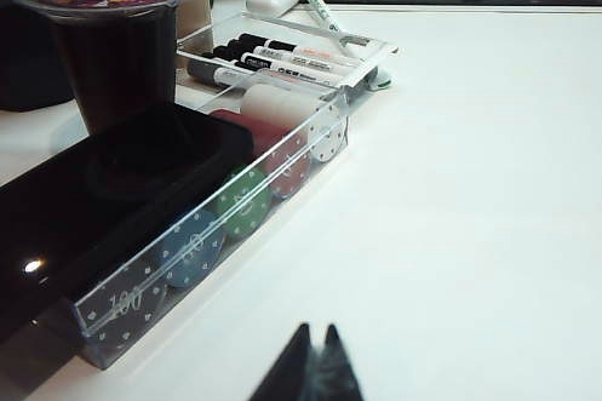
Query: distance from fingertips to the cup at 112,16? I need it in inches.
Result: 9.7
